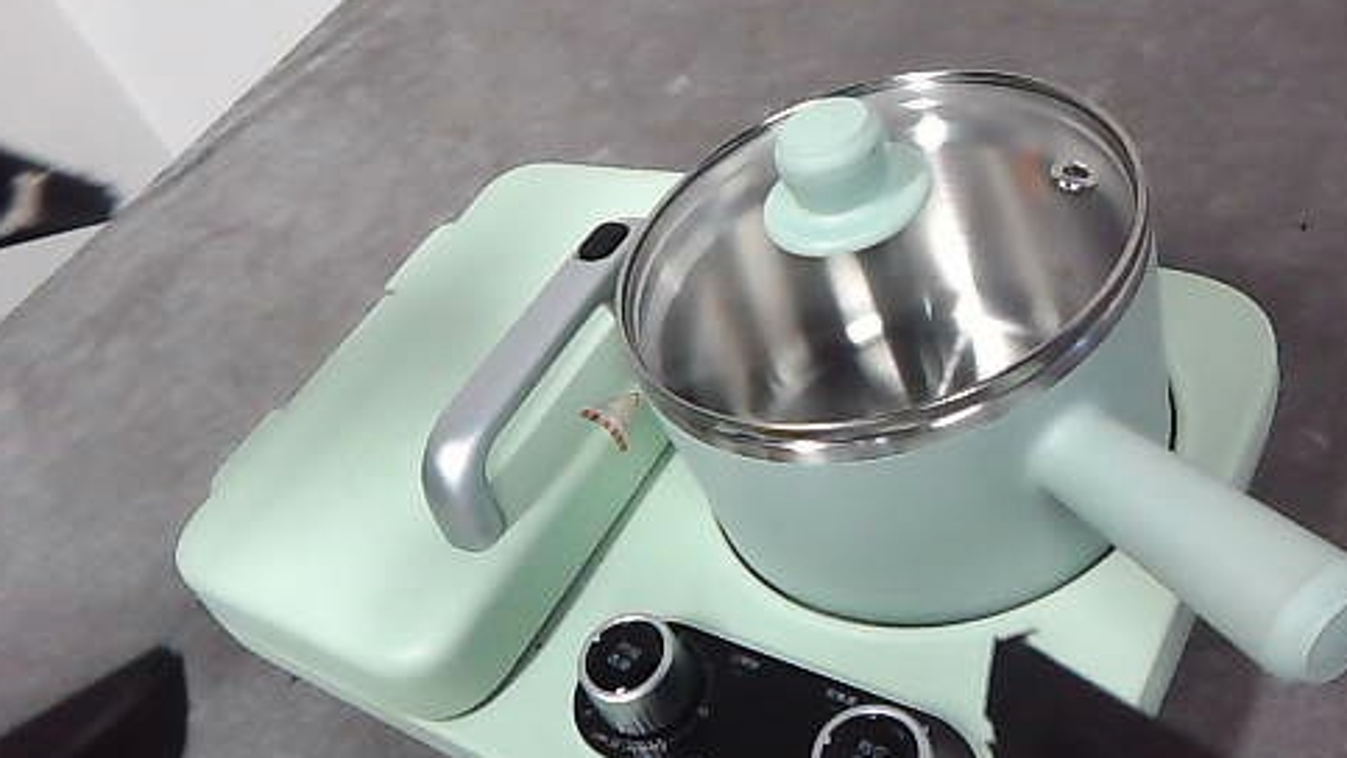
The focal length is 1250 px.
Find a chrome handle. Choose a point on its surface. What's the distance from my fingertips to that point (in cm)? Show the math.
Where the fingertips would meet: pixel (596, 685), depth ~ 12.3 cm
Chrome handle: pixel (455, 463), depth ~ 42.1 cm
Forward = object depth - fingertip depth = 42.1 - 12.3 = 29.8 cm
Right of the fingertips ~ -4.5 cm
Down from the fingertips ~ -0.3 cm
Total distance = sqrt(forward**2 + right**2 + down**2) = sqrt(29.8**2 + (-4.5)**2 + (-0.3)**2) = 30.1 cm
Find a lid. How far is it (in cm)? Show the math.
Pixel: (907, 249)
Edge pixels: (635, 349), (1143, 180)
Apparent size = sqrt((1143 - 635)**2 + (349 - 180)**2) = 535 px
Real size ~ 15.5 cm
Depth = focal length * real size / apparent size = 1250 * 15.5 / 535 = 36.2 cm
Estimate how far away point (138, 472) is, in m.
0.710
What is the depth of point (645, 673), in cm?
38.7
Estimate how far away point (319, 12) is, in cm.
128.4
